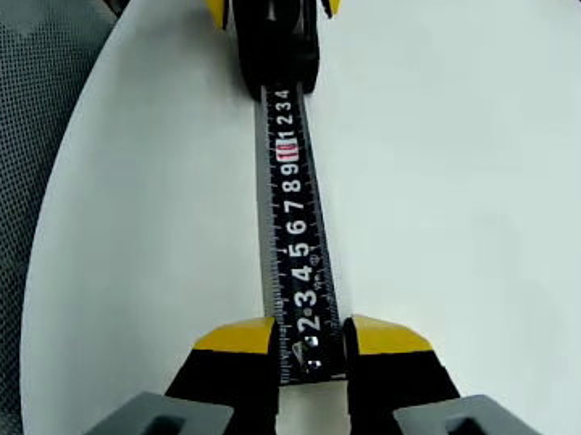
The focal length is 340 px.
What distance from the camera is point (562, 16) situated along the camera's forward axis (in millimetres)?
243

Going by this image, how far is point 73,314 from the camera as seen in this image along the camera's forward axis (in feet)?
0.455

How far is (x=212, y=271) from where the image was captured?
148mm

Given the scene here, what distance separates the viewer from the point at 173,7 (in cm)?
25.4

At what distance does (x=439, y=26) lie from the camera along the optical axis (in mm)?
224

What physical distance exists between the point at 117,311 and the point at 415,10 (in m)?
0.300

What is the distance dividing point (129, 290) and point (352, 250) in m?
0.103

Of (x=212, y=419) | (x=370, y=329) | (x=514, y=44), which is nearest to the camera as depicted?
(x=212, y=419)

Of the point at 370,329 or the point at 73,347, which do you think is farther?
the point at 73,347

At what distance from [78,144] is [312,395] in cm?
19.3

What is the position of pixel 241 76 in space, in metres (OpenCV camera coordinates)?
(-0.032, -0.089, 0.203)

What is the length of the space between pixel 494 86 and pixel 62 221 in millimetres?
285

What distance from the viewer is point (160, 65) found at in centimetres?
21.4

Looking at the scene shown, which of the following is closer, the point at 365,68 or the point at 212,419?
the point at 212,419

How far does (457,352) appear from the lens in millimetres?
126

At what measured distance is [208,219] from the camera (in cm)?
15.9

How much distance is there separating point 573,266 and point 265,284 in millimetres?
158

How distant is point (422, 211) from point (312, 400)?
0.098 meters

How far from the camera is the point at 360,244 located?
0.151 metres

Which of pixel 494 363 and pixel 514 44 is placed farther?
pixel 514 44

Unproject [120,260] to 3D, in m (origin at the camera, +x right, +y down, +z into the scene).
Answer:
(-0.082, 0.023, 0.151)

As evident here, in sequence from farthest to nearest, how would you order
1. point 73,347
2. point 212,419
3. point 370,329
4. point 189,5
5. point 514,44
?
point 189,5 → point 514,44 → point 73,347 → point 370,329 → point 212,419

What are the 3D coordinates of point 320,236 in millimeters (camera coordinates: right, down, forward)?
(12, 8, 138)
